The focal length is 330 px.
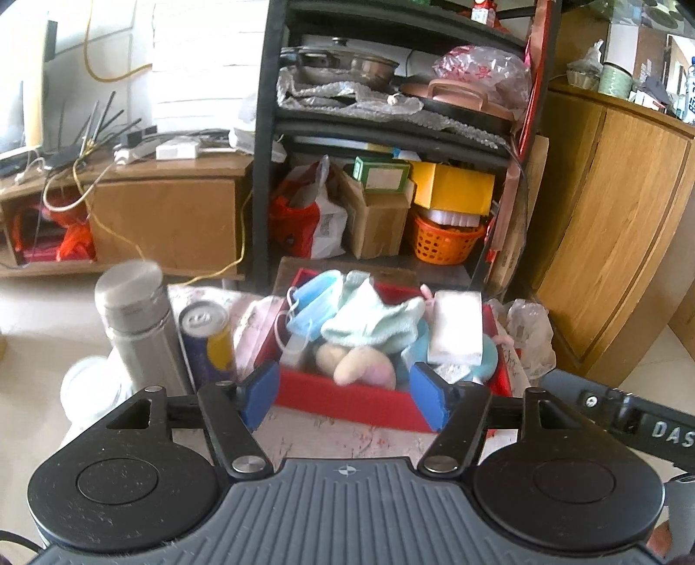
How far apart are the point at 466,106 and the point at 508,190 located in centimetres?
20.8

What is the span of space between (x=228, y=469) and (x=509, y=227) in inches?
31.46

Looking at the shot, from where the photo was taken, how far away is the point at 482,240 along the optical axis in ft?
2.995

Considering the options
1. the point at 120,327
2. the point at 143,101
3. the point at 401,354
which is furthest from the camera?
the point at 143,101

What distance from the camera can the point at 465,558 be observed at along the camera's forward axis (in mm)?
35

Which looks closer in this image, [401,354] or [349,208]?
[401,354]

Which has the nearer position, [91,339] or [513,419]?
[513,419]

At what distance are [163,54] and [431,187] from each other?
2.858ft

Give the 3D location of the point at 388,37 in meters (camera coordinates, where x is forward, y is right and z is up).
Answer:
(0.687, 0.116, 0.709)

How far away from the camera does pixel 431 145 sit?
599 millimetres

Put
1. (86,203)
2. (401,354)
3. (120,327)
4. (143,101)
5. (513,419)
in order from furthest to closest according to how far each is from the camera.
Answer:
(143,101)
(86,203)
(401,354)
(120,327)
(513,419)

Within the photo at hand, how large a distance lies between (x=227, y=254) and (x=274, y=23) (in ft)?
1.686

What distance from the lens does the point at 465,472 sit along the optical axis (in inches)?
2.27

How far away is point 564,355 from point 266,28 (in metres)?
1.008

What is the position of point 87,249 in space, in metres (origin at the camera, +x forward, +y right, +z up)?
(0.686, -0.721, 0.124)

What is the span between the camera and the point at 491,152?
0.603m

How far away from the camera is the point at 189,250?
0.704 meters

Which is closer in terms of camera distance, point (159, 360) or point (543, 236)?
point (159, 360)

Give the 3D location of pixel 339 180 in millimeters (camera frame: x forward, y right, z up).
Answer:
(804, -20, 292)

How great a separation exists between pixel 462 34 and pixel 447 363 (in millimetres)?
600

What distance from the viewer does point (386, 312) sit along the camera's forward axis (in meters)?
0.324

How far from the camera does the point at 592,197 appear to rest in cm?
63.0

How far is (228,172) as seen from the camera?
0.613 m
